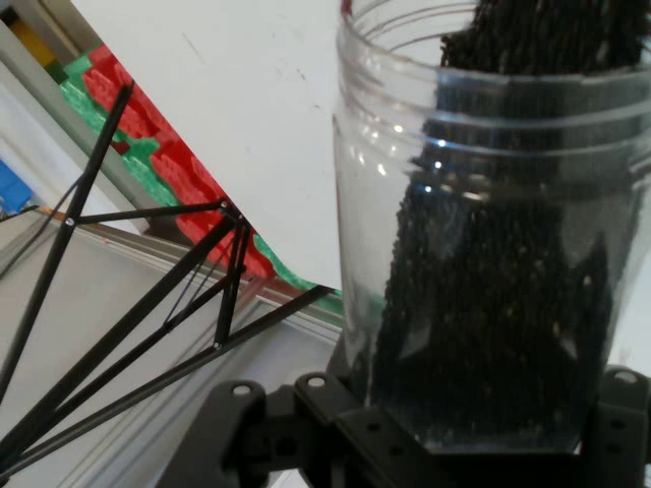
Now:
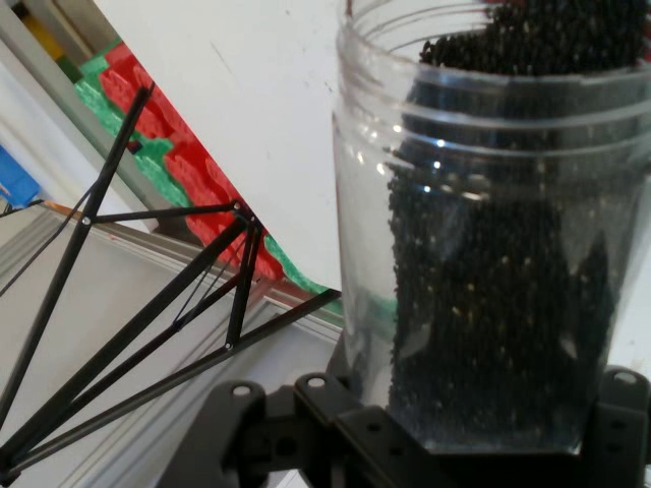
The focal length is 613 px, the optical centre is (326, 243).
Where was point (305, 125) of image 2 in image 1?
[282, 116]
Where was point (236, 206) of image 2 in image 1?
[223, 205]
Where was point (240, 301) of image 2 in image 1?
[227, 300]
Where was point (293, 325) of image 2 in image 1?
[284, 323]
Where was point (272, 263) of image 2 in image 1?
[262, 262]
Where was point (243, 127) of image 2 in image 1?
[222, 121]
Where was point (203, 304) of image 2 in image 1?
[195, 304]
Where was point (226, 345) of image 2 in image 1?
[215, 344]
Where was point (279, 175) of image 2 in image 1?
[260, 169]
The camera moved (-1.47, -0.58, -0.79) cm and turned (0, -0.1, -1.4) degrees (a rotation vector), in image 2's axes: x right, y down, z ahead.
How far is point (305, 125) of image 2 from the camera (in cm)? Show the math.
Same point in image 1: (282, 116)
Lens distortion: small
Without the rotation = (282, 116) rotated by (0, 0.1, 1.4) degrees = (286, 115)
Disparity in x = 286 - 305 = -19 px
Pixels from centre = 286 - 326 = -40 px
Depth = (focal length · move right - pixels from centre · move ahead) / disparity = (613 · (-1.47) - (-40) · (-0.79)) / (-19) = (-901.11 - 31.6) / (-19) = -932.71 / (-19) = 49.1 cm
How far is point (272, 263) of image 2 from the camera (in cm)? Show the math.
Same point in image 1: (262, 262)
Lens distortion: small
Without the rotation = (262, 262) rotated by (0, 0.1, 1.4) degrees = (263, 260)
Disparity in x = 263 - 272 = -9 px, too small to triangulate
Estimated depth ≈ 103.2 cm
